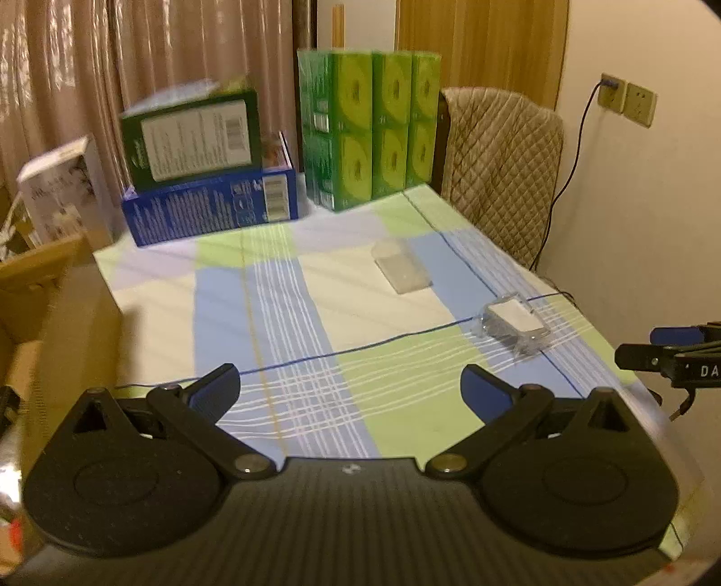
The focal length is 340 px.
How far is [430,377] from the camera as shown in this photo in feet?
1.044

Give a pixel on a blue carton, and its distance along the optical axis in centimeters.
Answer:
(212, 212), 47.6 centimeters

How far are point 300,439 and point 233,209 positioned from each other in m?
0.358

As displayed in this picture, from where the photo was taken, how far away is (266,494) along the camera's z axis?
1.98 inches

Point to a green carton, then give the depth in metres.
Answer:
(194, 140), 0.399 metres

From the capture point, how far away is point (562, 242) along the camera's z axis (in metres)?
0.841

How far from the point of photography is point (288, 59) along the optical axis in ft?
3.668

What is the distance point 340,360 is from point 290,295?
110mm

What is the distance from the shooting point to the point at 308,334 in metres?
0.354

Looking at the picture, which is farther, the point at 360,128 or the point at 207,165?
the point at 360,128

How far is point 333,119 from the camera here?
44.9 cm

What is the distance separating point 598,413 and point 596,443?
0.074 ft

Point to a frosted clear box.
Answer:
(401, 266)

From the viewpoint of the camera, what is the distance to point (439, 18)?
0.515 m

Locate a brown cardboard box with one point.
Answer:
(59, 325)

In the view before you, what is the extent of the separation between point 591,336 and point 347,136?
17.82 inches

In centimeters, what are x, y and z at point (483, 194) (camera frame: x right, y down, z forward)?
(31.7, -21.5, 73.9)

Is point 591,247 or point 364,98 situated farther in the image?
point 591,247

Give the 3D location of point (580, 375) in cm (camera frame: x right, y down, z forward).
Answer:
(26.4, 10.4, 30.9)

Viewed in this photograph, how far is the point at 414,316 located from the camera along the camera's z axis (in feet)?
1.240

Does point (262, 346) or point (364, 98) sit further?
point (364, 98)
